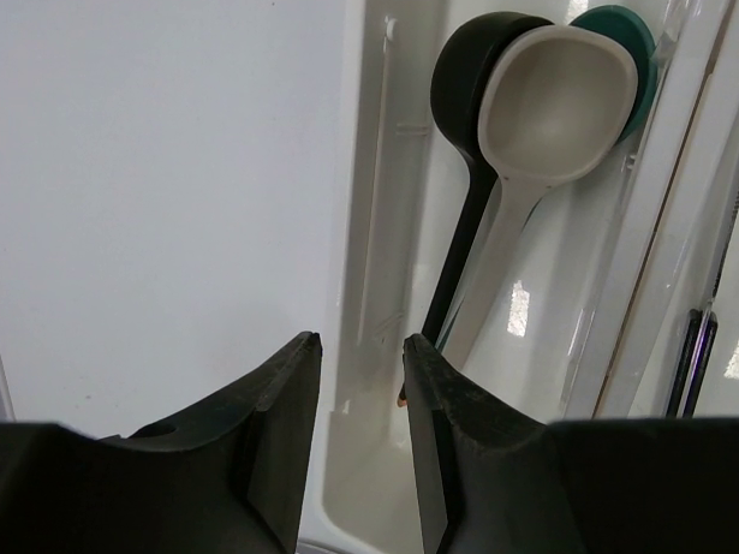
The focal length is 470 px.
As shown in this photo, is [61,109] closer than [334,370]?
No

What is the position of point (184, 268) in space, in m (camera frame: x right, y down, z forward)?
(-0.117, -0.005, 0.299)

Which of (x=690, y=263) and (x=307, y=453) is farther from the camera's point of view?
(x=690, y=263)

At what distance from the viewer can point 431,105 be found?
0.517 feet

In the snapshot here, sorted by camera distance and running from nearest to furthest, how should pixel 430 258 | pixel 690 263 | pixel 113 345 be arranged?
pixel 690 263 → pixel 430 258 → pixel 113 345

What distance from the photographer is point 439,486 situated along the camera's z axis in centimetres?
7.1

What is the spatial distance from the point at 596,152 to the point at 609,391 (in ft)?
0.242

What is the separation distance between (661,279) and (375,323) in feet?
0.365

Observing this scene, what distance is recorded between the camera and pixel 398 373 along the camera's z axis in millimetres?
236

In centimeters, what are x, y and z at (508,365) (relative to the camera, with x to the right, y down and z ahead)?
(6.3, 4.0, 20.9)

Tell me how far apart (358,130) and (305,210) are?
0.309 feet

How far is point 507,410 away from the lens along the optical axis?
0.083m

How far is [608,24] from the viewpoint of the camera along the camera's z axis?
0.140 metres

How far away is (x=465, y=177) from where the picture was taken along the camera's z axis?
194 millimetres

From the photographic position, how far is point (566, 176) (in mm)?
153

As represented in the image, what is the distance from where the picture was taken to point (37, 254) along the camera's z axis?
37.8 centimetres

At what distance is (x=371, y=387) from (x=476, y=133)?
124 millimetres

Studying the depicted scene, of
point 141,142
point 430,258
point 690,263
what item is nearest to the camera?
point 690,263

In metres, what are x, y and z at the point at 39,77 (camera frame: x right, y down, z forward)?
(-0.218, -0.131, 0.313)

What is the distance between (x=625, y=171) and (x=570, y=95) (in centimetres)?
4.1

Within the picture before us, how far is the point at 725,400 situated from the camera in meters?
0.170

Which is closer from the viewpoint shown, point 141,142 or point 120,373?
point 141,142

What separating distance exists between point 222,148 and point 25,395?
386 millimetres
